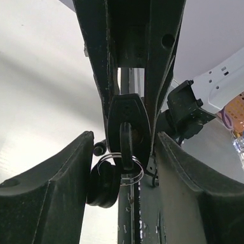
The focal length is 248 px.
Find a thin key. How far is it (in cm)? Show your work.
Position in the image: (126, 142)
Edges: (125, 122), (127, 169)
Size in pixels = √((127 − 125)² + (169 − 122)²) = 47 px
Real size ≈ 2.4 cm
Distance from the camera = focal length × real size / size in pixels = 248 × 2.4 / 47 = 12.7 cm
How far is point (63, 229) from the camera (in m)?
0.083
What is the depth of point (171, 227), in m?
0.097
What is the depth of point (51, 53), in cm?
46.6
